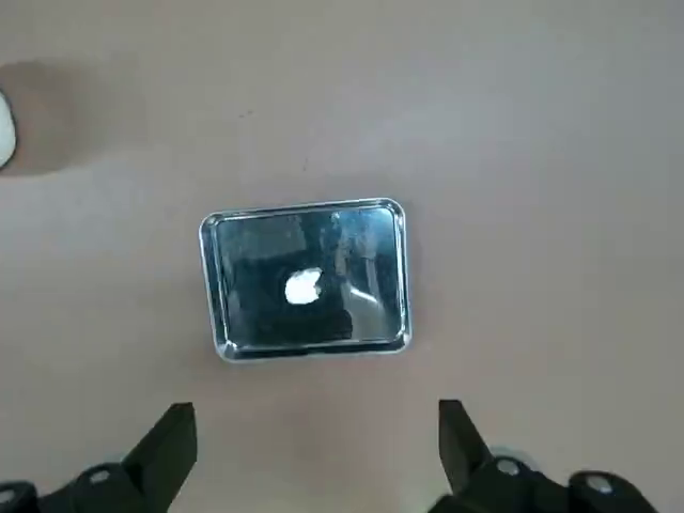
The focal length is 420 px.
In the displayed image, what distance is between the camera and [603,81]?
0.496 meters

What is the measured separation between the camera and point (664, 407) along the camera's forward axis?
55.6 cm

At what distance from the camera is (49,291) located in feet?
1.903

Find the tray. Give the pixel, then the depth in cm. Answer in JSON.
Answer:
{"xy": [306, 278], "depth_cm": 55.2}

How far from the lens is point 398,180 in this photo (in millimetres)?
529

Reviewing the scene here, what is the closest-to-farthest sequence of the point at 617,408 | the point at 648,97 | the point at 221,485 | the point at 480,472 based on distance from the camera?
1. the point at 480,472
2. the point at 648,97
3. the point at 617,408
4. the point at 221,485

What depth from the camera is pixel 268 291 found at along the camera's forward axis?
557 mm

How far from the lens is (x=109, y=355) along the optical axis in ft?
1.938

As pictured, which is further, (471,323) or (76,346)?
(76,346)

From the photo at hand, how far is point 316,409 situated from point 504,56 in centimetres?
52.4

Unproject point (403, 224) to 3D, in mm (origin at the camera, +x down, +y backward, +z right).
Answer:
(-43, -534, 77)

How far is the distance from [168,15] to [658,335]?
0.753 m

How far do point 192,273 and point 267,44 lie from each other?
312 millimetres

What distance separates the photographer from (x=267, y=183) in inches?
21.27

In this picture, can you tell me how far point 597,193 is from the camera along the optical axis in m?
0.517

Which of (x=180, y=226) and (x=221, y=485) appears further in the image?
(x=221, y=485)

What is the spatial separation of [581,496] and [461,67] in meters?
0.511

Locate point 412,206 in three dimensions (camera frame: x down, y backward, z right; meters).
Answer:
(-0.066, -0.534, 0.088)
